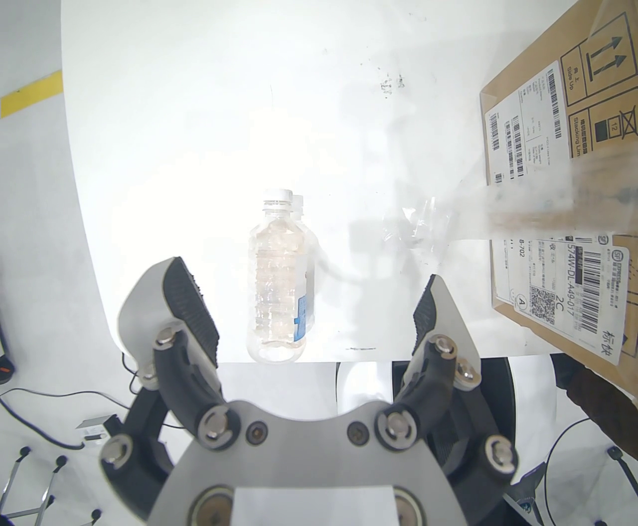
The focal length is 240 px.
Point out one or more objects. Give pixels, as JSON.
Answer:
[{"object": "clear water bottle", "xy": [279, 284]}]

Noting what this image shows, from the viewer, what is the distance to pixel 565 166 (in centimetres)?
14.9

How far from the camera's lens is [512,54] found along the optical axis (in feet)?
0.730

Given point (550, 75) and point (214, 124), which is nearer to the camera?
point (550, 75)

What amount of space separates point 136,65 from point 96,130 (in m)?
0.097

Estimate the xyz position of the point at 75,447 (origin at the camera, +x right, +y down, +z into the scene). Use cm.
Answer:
(-136.1, 105.6, 122.7)

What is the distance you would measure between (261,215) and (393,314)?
7.81 inches

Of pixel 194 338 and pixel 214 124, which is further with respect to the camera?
pixel 214 124

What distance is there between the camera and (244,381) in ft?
3.551

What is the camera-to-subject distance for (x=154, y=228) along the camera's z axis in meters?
0.303

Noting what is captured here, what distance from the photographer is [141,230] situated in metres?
0.306

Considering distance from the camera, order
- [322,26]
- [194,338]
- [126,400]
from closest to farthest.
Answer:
[194,338] < [322,26] < [126,400]

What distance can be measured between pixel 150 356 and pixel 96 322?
142.6cm

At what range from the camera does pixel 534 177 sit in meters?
0.179

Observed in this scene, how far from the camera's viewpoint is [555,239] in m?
0.170

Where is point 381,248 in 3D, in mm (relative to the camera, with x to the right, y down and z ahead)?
(83, -20, 275)

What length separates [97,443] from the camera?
1.101 metres

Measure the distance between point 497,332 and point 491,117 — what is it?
23.9 centimetres
